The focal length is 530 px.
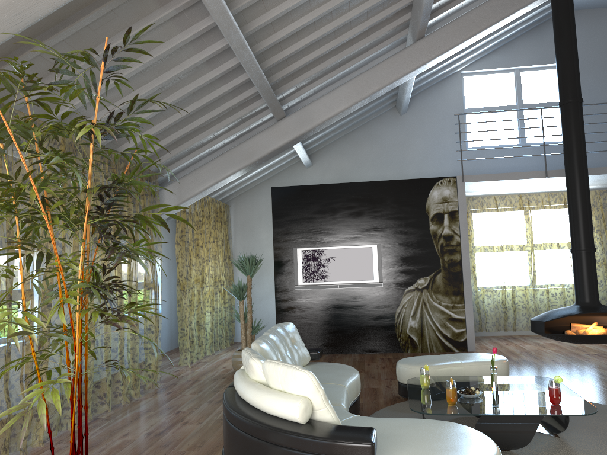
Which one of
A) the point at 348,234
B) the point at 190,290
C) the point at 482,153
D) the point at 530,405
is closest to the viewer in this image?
the point at 530,405

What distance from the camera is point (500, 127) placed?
9660 mm

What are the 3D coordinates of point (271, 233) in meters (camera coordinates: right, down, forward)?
(-0.61, 0.11, 9.90)

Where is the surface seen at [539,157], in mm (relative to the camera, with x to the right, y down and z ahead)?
(4216, -1246, 9406)

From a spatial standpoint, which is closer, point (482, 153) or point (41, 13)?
point (41, 13)

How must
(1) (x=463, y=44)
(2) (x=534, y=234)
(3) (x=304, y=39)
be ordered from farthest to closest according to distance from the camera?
(2) (x=534, y=234) > (1) (x=463, y=44) > (3) (x=304, y=39)

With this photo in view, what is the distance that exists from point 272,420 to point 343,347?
536 cm

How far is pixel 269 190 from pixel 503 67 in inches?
191

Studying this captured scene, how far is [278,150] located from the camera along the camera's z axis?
6776 millimetres

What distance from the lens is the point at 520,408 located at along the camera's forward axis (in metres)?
3.48

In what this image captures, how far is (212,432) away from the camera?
14.0ft

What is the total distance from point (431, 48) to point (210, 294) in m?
14.1

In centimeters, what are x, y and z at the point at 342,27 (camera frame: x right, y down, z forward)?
(43, -221, 580)

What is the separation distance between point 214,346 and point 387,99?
839 centimetres

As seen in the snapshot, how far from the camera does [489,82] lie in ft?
32.0

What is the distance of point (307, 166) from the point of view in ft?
32.0

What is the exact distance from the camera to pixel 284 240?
8.16 m

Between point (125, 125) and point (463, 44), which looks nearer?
point (125, 125)

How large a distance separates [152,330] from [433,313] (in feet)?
26.2

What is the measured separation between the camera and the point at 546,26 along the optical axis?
9.57m

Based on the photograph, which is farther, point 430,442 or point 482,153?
point 482,153

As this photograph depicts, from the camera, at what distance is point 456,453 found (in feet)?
8.16

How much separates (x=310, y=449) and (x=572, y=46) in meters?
5.35
